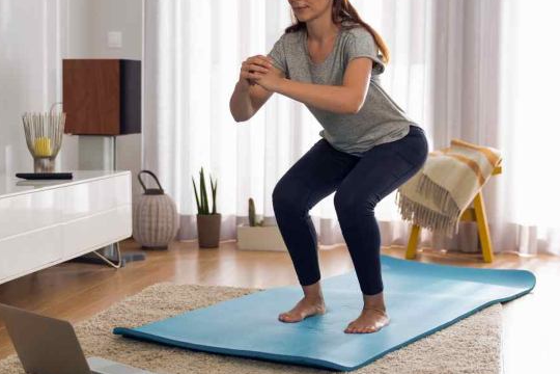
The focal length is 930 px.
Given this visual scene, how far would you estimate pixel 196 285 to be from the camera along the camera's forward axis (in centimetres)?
393

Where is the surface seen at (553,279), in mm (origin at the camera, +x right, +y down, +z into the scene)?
(1266, 430, 4359)

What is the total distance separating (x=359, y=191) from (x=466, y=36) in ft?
8.24

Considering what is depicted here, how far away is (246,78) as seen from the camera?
297 cm

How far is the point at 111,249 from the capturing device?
15.0ft

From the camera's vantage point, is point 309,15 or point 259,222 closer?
point 309,15

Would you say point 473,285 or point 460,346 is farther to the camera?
point 473,285

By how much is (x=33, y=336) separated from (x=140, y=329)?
54cm

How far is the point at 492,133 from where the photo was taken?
516 cm

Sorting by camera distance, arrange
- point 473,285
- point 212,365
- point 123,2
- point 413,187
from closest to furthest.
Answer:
point 212,365
point 473,285
point 413,187
point 123,2

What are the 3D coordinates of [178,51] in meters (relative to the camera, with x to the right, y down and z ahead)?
(-0.60, -0.81, 5.54)

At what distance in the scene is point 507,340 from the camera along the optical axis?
3.14m

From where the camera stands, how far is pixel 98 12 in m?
5.64

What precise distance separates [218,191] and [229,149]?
0.86ft

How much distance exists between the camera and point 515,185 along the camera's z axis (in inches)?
202

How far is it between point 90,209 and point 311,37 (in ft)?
4.88

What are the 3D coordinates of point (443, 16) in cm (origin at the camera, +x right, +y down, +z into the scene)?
(90, -94, 517)

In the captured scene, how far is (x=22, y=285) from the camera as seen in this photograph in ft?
13.3

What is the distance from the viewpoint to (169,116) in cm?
556

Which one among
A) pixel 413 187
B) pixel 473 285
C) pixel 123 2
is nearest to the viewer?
pixel 473 285

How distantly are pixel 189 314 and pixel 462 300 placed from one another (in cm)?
106

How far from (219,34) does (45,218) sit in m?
2.17

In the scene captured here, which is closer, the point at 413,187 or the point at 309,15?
the point at 309,15
